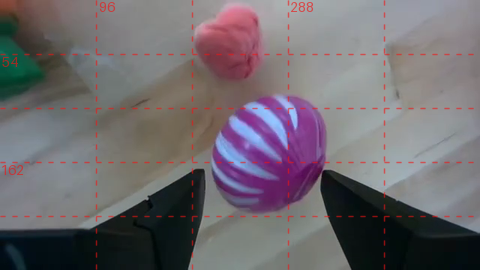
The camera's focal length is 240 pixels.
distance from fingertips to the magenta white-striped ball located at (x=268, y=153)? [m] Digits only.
0.026
